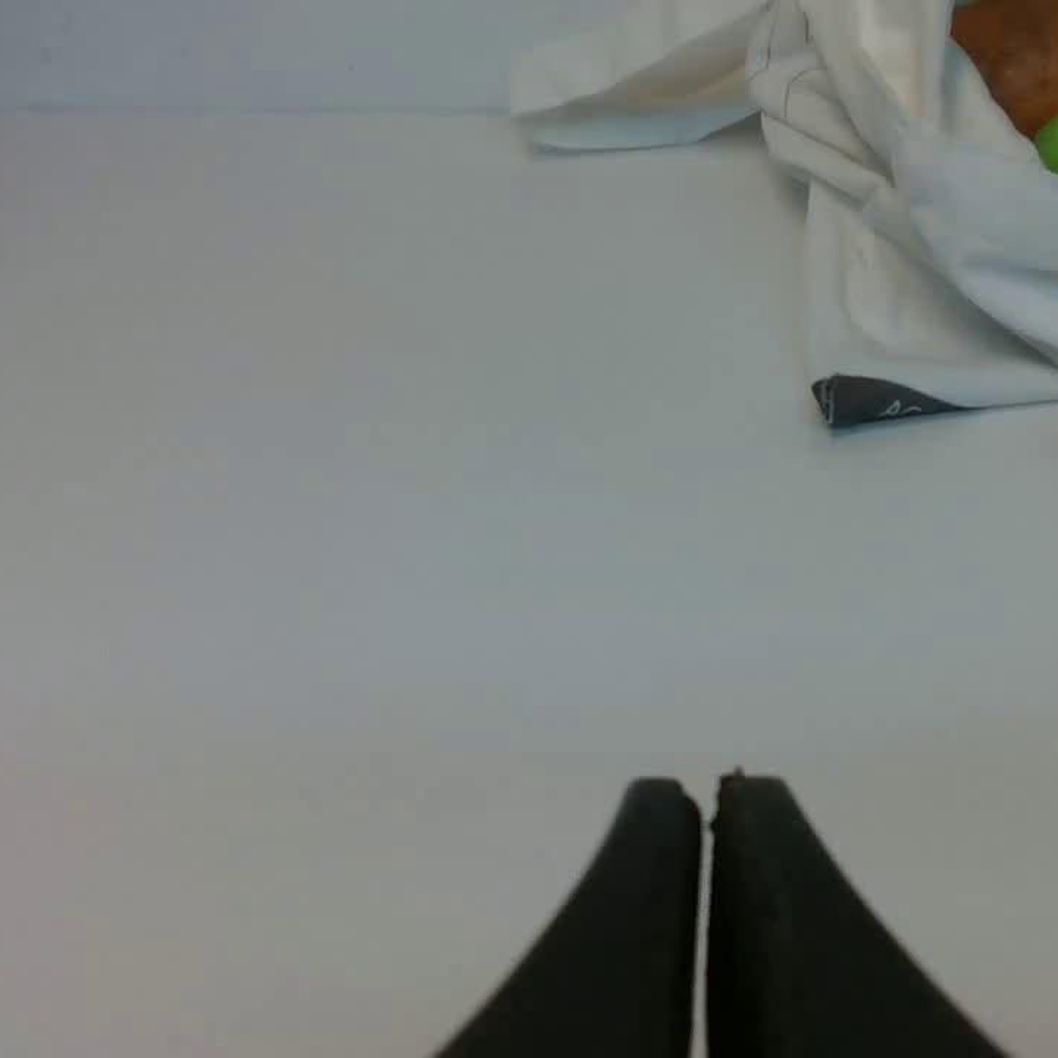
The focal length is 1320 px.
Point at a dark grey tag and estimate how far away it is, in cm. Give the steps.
Pixel: (873, 400)
Edge pixels: (817, 402), (951, 402)
Size in the image = 951 - 817 = 134 px
True size ≈ 4.1 cm
Depth = focal length × true size / size in the image = 1320 × 4.1 / 134 = 40.4 cm
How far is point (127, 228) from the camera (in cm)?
47.7
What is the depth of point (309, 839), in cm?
28.1
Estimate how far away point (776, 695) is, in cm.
31.3
